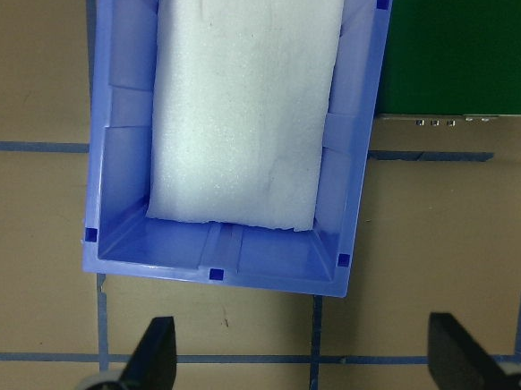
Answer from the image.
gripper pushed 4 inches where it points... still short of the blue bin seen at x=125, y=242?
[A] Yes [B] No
[A]
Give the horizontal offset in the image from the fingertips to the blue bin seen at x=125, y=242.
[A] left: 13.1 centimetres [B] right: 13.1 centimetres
[A]
